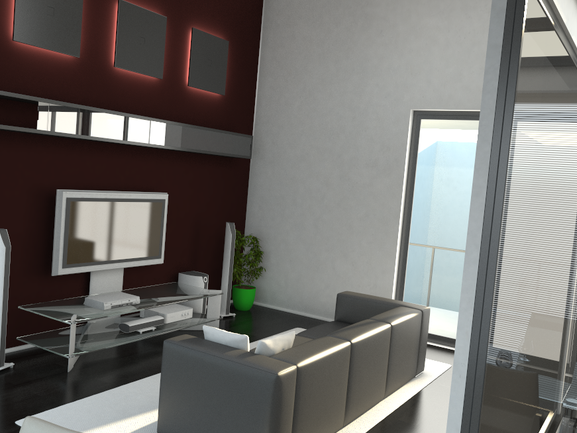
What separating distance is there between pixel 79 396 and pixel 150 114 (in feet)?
10.5

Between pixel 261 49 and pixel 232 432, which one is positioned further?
pixel 261 49

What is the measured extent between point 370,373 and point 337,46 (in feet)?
14.5

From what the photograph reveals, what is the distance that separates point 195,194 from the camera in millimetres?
7245

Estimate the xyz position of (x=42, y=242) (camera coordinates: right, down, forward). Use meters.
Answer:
(-2.30, 0.25, 5.49)

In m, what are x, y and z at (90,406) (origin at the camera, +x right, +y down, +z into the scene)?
(-1.44, 1.38, 4.26)

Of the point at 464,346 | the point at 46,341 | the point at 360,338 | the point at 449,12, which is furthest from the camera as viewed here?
the point at 449,12

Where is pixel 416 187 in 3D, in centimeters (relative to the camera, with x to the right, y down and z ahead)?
(152, -34, 699)

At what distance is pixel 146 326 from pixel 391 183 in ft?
10.7

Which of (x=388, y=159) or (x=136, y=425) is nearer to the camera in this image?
(x=136, y=425)

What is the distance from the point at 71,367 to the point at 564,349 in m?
4.21

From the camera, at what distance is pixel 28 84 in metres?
5.19

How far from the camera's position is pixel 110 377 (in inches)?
193

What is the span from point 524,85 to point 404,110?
5080 mm

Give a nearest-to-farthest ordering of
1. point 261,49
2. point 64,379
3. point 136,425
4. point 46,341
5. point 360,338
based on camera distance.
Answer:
point 136,425, point 360,338, point 64,379, point 46,341, point 261,49

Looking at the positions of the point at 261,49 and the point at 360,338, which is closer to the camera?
the point at 360,338

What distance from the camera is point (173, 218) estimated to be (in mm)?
6953

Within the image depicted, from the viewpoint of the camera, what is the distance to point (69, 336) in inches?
215

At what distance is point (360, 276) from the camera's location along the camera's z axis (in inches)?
286

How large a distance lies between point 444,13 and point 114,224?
432 centimetres

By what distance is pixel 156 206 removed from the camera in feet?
21.1

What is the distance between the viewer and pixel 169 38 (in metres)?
6.59

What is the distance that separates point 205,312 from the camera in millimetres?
7055
